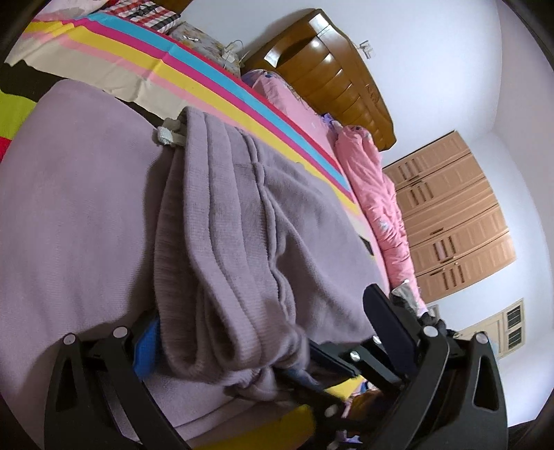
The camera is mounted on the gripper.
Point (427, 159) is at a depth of 2.248 meters.
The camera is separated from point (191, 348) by 0.082 meters.
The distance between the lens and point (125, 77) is 0.134 meters.
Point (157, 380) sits 0.073 meters from the camera.
